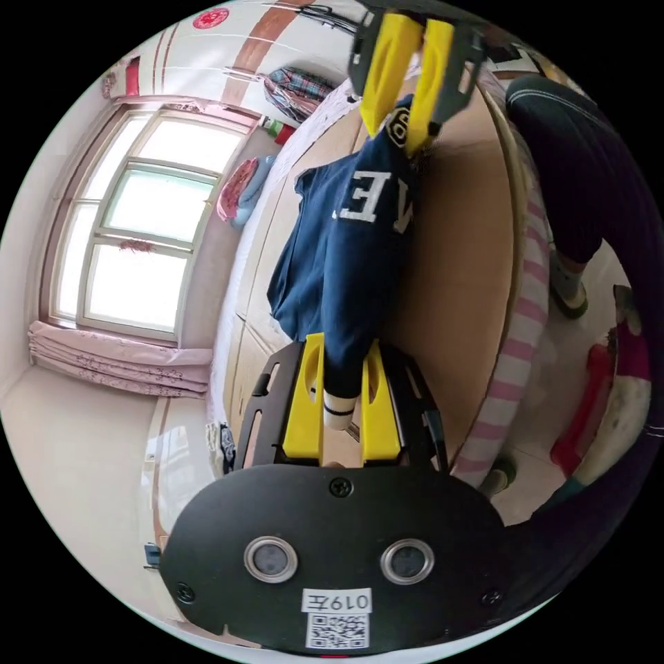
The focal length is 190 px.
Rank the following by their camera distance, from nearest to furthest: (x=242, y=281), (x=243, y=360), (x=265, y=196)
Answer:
(x=243, y=360), (x=242, y=281), (x=265, y=196)

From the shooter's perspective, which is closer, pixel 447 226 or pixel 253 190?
pixel 447 226

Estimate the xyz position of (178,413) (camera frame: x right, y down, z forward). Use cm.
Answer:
(-161.5, 79.0, 151.6)

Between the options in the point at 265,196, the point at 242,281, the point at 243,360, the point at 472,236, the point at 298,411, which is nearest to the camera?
the point at 298,411

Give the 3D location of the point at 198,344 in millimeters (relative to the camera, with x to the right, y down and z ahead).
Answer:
(-1602, 90, 1947)

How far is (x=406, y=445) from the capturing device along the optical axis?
0.208 ft

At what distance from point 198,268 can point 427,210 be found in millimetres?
2407

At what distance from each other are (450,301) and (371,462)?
0.160m

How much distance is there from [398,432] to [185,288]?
2510 millimetres

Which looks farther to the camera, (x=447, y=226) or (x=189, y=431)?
(x=189, y=431)

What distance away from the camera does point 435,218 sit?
0.177 metres

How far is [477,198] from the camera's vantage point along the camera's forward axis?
13.7 cm

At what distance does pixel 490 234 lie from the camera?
0.434 ft

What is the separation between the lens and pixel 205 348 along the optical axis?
6.225 feet

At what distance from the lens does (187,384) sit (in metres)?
1.711

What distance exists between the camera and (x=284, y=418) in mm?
74

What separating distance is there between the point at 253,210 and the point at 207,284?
0.991m

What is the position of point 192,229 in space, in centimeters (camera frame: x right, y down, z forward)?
(-176.0, -131.5, 178.8)

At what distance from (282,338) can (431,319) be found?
33.1 centimetres

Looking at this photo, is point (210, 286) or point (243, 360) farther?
point (210, 286)

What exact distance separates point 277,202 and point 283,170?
0.556m

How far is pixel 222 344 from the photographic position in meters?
1.406

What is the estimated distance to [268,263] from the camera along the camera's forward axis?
2.100 feet
